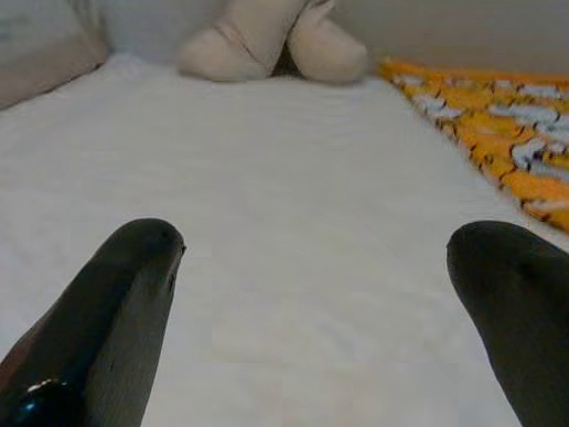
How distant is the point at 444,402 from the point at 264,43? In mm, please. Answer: 942
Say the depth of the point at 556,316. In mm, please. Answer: 70
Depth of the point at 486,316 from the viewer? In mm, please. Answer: 91
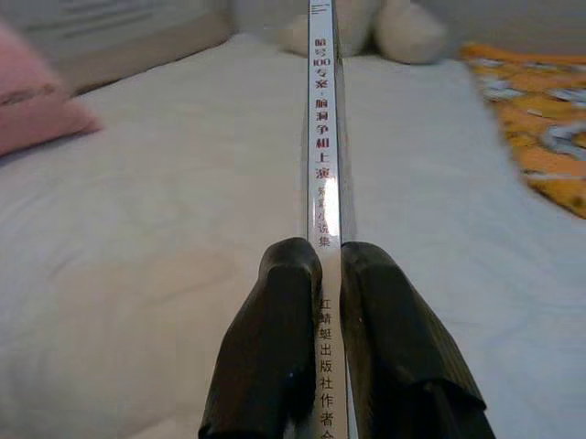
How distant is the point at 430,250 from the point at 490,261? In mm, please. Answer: 61
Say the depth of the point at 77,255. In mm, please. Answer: 376
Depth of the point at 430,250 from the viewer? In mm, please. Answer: 409
